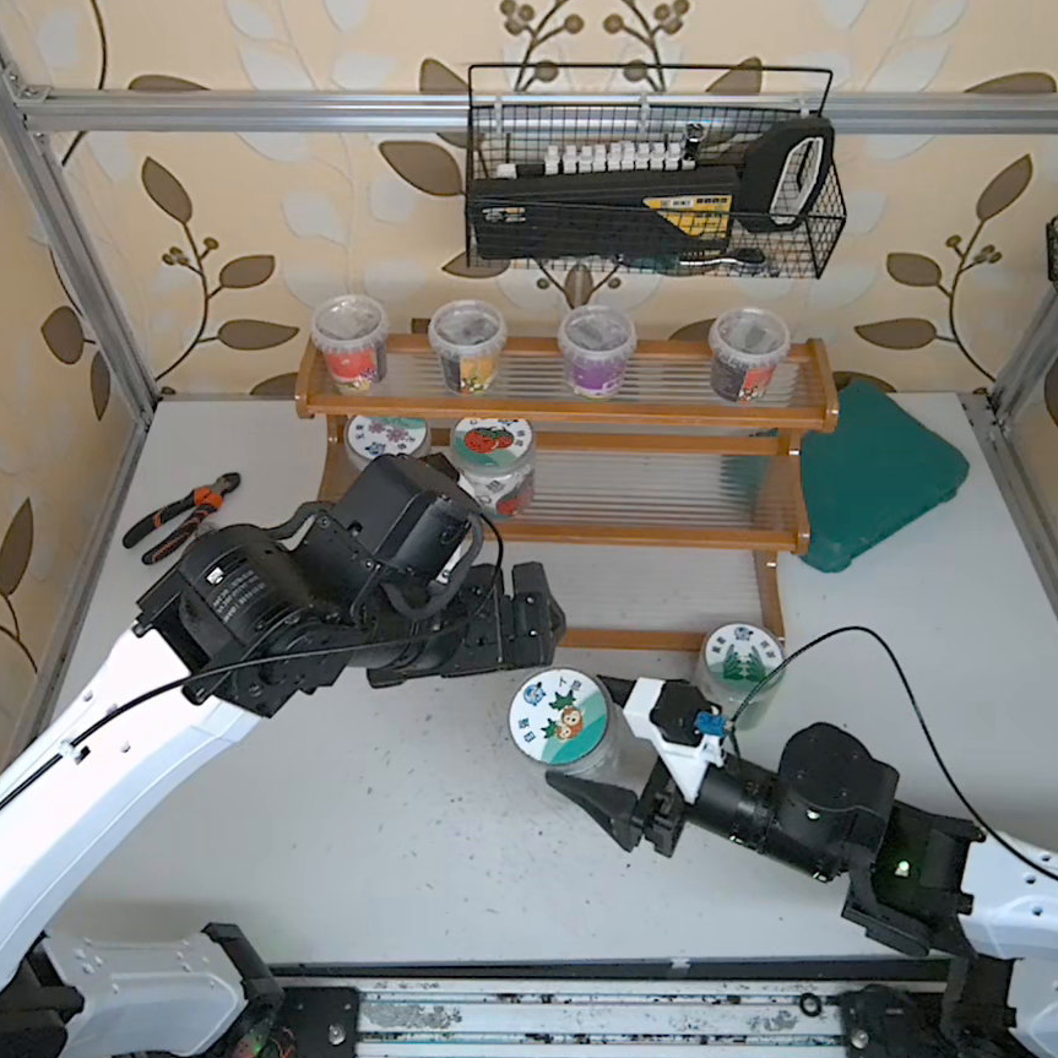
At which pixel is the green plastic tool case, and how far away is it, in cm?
(869, 473), 76.4 cm
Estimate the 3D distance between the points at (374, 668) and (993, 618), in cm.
79.3
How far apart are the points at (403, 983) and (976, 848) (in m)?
0.485
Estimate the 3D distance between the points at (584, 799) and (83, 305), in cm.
86.7
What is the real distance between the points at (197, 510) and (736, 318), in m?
0.683
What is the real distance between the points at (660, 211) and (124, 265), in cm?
67.6
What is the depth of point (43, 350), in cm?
104.1
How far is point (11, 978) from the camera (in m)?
0.416
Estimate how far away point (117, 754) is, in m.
0.398
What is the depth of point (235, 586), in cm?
41.7
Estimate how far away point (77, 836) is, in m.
0.396
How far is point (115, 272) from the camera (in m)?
1.126
